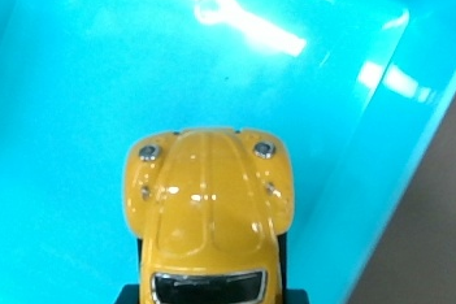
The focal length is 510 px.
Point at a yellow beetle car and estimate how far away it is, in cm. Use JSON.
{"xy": [208, 282], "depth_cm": 13.1}
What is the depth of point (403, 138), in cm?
23.1
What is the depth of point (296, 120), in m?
0.306
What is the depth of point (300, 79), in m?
0.303
